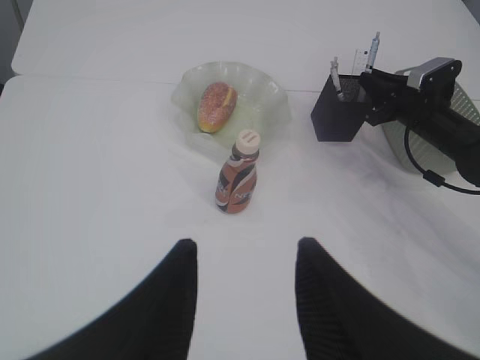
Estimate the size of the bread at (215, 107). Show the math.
Physical size ~ 9.9 cm
Edge pixels: (207, 132), (225, 83)
Size in the image = sqrt((225 - 207)**2 + (132 - 83)**2) = 52 px
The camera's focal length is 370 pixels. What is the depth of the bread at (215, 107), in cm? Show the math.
Distance from the camera = focal length * physical size / size in the image = 370 * 9.9 / 52 = 70.4 cm
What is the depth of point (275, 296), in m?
0.533
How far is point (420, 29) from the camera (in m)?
1.006
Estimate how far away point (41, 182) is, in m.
0.577
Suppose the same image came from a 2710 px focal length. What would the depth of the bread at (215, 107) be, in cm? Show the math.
Distance from the camera = focal length * physical size / size in the image = 2710 * 9.9 / 52 = 515.9 cm
